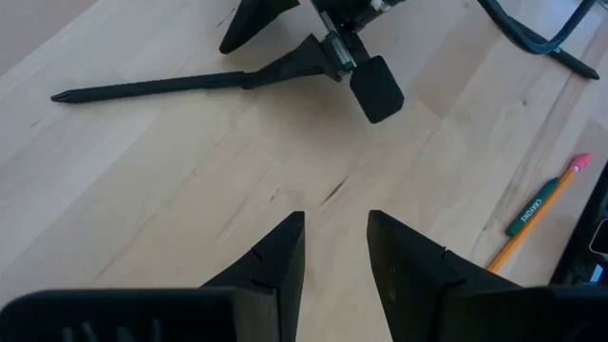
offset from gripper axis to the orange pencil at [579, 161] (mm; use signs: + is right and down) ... (283, 44)
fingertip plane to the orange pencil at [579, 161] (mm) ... 216
